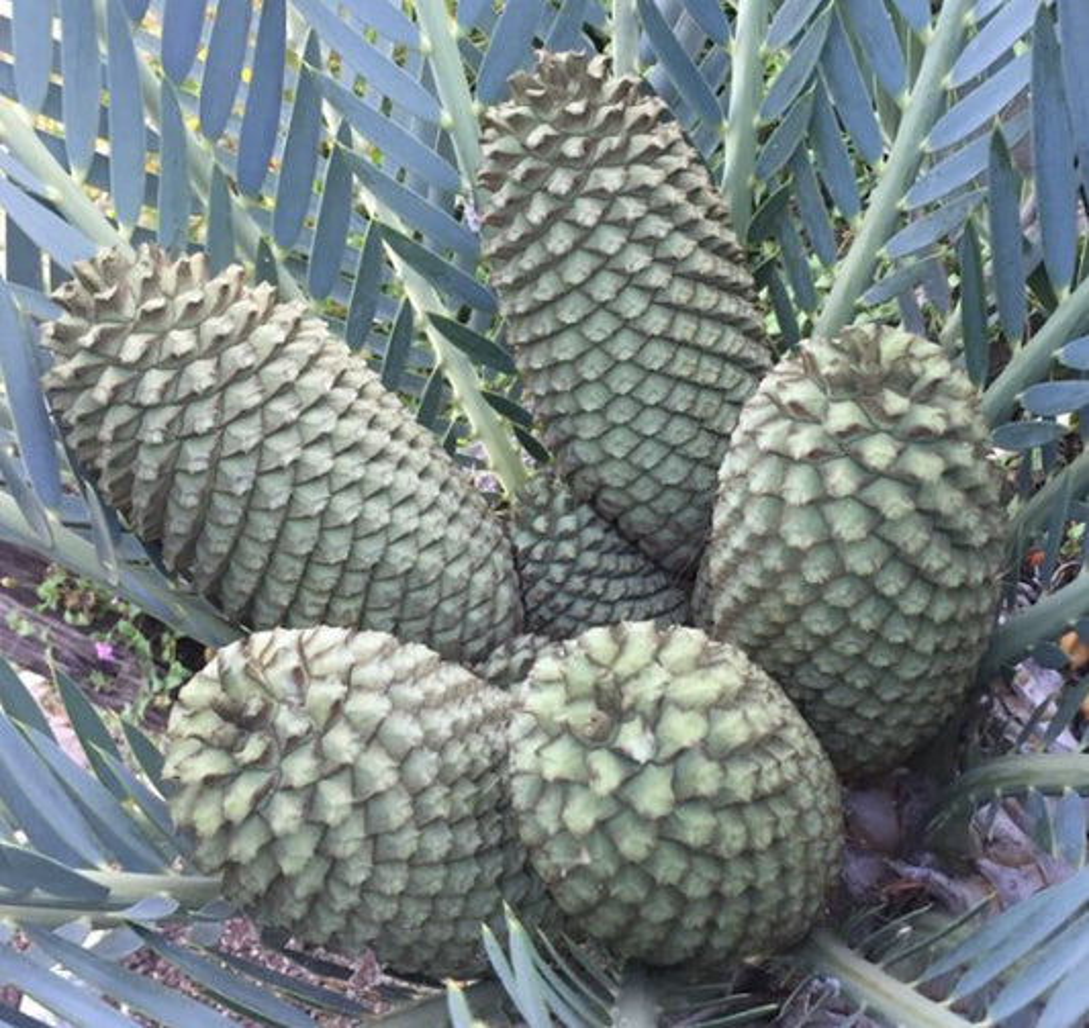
Estimate, in the real 3D scene, the distance from the spot at pixel column 728, row 693 to the tall upright cone at column 620, row 295.

Approx. 0.9 feet

How much distance separates the camera from the blue-green leaf at column 1053, row 156?

Approx. 4.3 feet

What is the depth value of the tall upright cone at column 620, row 295?

Approx. 4.4 feet

depth of the spot at pixel column 616, row 816

Approx. 3.9 feet

Between the blue-green leaf at column 1053, row 156 and the spot at pixel column 616, row 816, what's the distance?

Approx. 1.5 feet

